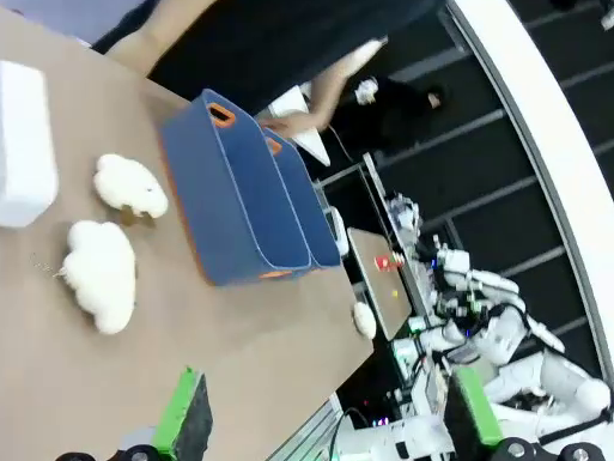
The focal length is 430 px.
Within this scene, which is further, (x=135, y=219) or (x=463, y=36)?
(x=463, y=36)

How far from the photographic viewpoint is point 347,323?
43.04 inches

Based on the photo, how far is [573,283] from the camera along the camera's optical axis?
355.7 cm

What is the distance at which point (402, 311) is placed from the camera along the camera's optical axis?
2.540 m

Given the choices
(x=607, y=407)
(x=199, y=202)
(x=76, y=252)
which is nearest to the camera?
(x=76, y=252)

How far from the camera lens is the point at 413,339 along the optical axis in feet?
7.145

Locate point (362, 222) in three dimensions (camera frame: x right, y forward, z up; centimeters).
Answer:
(51.3, 403.3, 8.1)

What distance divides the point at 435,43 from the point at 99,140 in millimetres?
4352

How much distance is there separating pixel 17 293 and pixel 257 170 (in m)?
0.508

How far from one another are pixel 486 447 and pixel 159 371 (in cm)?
39.0

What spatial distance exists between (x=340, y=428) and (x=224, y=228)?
78.2 centimetres

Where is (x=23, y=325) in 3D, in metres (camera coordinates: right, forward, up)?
(-0.227, 0.289, -0.072)

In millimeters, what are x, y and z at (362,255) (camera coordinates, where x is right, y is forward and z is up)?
(273, 2140, -123)

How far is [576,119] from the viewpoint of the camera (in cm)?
342.5

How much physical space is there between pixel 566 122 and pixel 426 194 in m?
1.561

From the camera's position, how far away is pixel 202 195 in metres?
0.568

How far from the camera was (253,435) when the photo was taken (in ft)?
1.687

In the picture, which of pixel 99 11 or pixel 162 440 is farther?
pixel 99 11

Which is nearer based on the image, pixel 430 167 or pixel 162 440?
pixel 162 440

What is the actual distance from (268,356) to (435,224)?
3.643 meters

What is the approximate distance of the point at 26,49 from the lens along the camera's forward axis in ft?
1.296

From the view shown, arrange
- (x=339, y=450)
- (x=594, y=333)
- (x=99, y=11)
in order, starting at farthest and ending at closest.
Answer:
(x=594, y=333)
(x=99, y=11)
(x=339, y=450)

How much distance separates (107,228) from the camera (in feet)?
1.257
